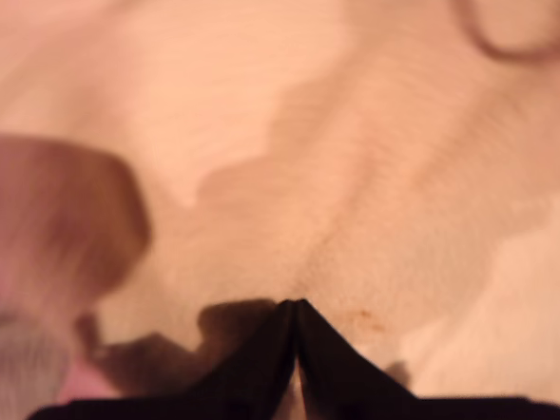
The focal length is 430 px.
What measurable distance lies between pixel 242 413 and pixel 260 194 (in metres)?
0.067

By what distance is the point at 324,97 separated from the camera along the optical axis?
12.0 centimetres

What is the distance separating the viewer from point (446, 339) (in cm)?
14.2

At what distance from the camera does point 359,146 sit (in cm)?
12.5

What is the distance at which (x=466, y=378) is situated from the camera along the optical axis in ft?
0.482

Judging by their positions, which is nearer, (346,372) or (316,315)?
(346,372)

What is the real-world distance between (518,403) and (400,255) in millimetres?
80

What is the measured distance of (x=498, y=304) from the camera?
144 mm

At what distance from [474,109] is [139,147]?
0.098 m

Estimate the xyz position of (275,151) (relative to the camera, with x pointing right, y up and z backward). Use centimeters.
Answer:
(-0.1, 1.6, -11.9)

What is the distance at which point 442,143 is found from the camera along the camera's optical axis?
130 mm

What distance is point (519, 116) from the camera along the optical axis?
0.134 metres

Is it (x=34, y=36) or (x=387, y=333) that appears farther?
(x=387, y=333)

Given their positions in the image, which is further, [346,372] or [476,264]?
[476,264]

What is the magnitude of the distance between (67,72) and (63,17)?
1.2cm

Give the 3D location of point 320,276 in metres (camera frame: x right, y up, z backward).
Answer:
(0.012, -0.020, -0.129)

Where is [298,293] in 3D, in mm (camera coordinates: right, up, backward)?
(5, -25, -130)

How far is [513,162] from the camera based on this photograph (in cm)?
13.6

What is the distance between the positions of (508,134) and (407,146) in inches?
1.34

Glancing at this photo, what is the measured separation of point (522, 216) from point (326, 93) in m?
0.077

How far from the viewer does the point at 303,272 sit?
0.128 meters
